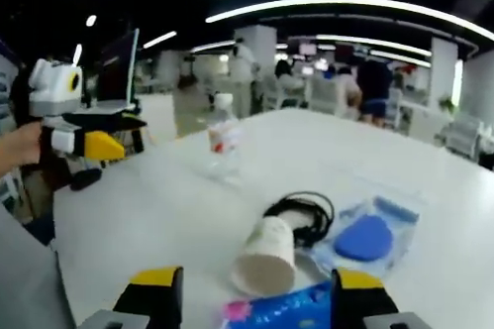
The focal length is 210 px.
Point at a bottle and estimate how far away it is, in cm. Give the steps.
Location: (224, 124)
Opposite edges: (209, 136), (240, 136)
Span in pixels = 240 - 209 = 31 px
Real span ≈ 5.9 cm
Depth = focal length · real span / span in pixels = 210 · 5.9 / 31 = 40.0 cm
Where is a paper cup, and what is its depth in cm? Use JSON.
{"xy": [263, 273], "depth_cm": 19.5}
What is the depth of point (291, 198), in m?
0.370
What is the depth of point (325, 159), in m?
0.532
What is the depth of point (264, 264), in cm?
19.1
